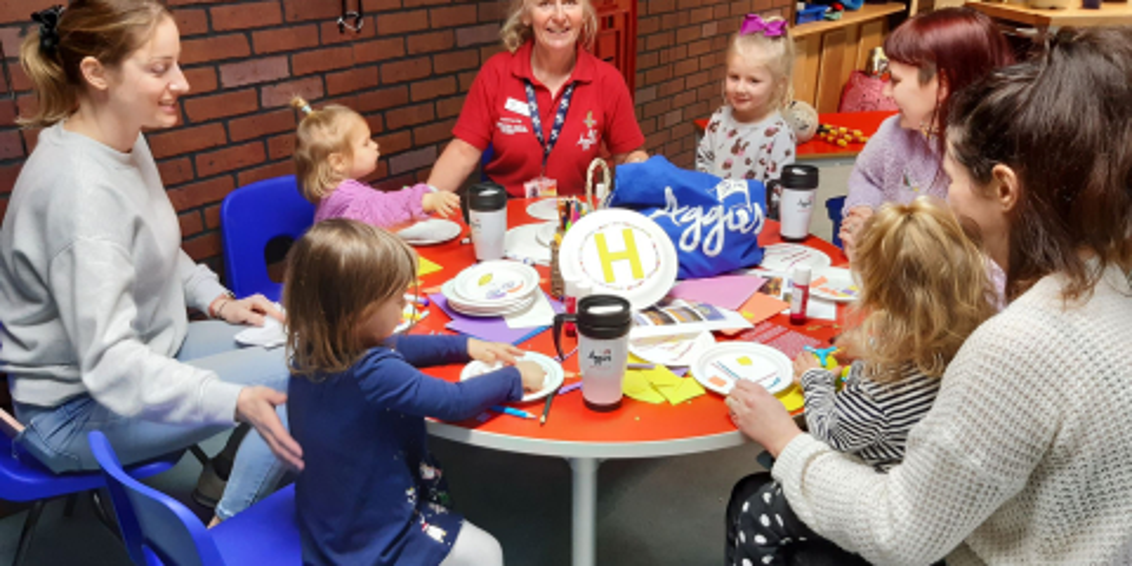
1. How long is the white travel mug near (600, 347), measured along its longest visible side? No need to be exact.
Around 0.2 metres, longest side.
2. Given the blue gift bag and the white travel mug near (600, 347), return the one farther from the camera.
The blue gift bag, I'd say.
3. Edge to edge, how wide is the white paper plate near (621, 270)? No need to be exact.
It measures about 0.2 metres.
4. depth of the white paper plate near (621, 270)
No need to be exact.
Estimated at 2.3 metres.
